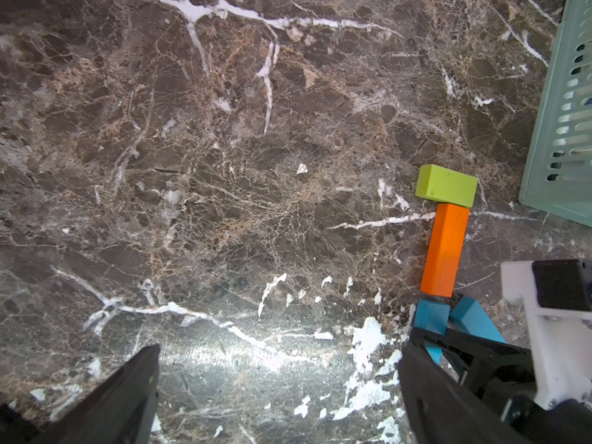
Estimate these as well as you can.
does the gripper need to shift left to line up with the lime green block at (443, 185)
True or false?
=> false
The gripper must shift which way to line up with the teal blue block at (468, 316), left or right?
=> right
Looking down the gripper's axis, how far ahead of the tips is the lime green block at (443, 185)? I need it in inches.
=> 6.9 inches
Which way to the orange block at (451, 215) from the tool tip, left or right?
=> right
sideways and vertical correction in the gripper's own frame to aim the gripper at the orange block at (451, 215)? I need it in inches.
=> right by 6.9 inches, down by 0.9 inches
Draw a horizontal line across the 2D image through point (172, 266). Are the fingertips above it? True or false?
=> false
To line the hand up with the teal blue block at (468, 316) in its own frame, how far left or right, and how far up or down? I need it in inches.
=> right by 8.0 inches, down by 4.8 inches
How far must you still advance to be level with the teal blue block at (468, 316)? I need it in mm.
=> 134 millimetres
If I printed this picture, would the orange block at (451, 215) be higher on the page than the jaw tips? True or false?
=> true
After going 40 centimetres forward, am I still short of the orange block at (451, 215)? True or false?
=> false
